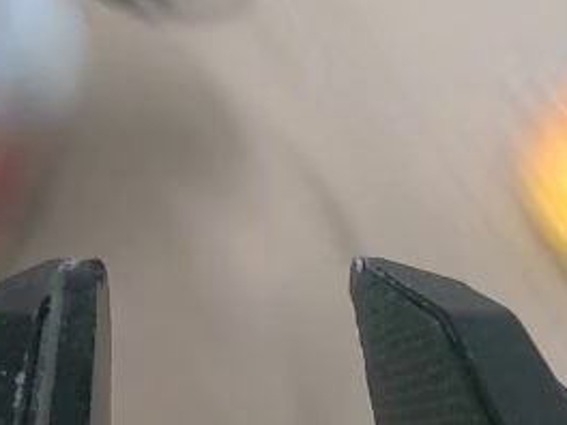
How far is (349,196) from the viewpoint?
38.4cm

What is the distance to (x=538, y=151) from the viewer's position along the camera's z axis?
44.6cm

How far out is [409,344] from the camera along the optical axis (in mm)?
87

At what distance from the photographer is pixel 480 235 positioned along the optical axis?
0.393m

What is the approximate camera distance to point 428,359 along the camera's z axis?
0.267 feet

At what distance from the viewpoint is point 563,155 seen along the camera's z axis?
404mm

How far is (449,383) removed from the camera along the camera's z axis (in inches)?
2.99
